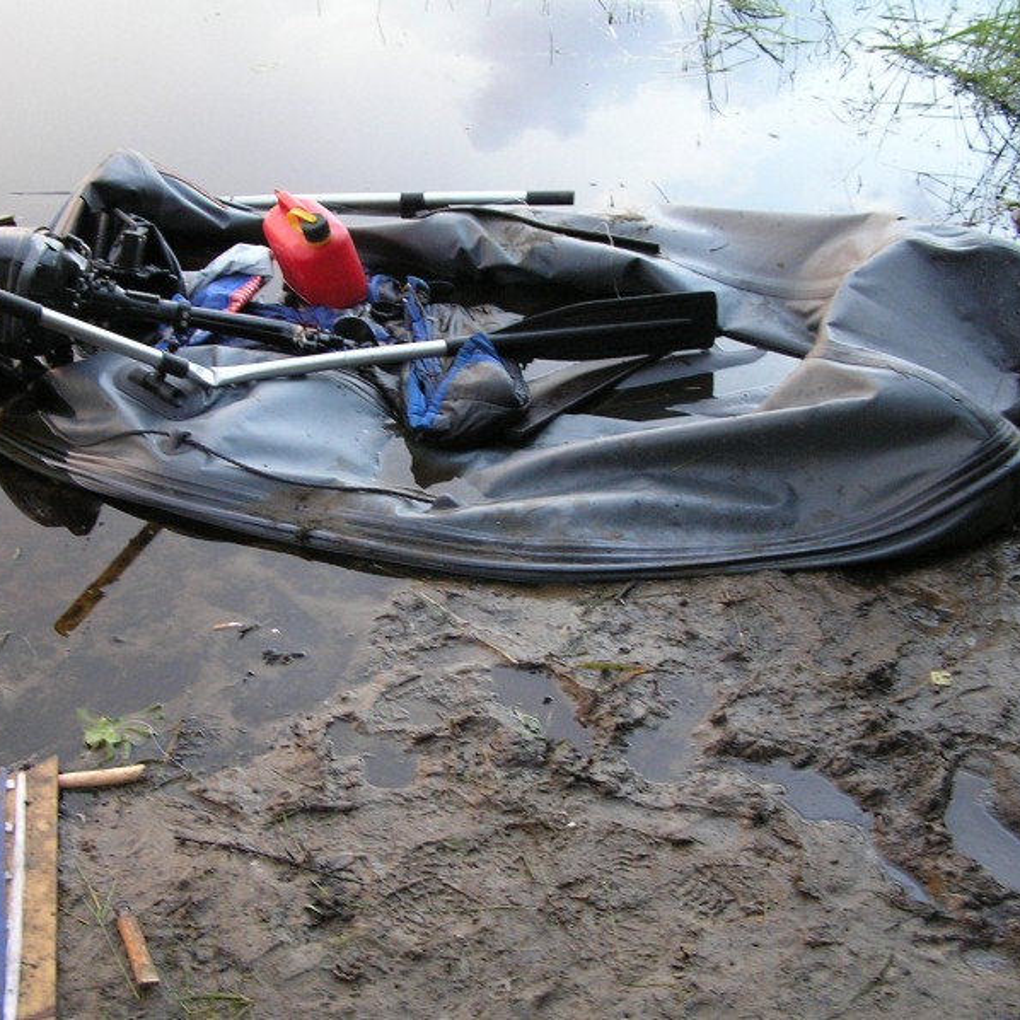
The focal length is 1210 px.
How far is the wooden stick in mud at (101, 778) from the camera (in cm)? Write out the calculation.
Edge pixels: (57, 784), (144, 773)
True span ≈ 20.4 cm
Span in pixels = √((144 - 57)² + (784 - 773)²) = 88 px
Distance = focal length · true span / span in pixels = 1210 · 20.4 / 88 = 280.5 cm
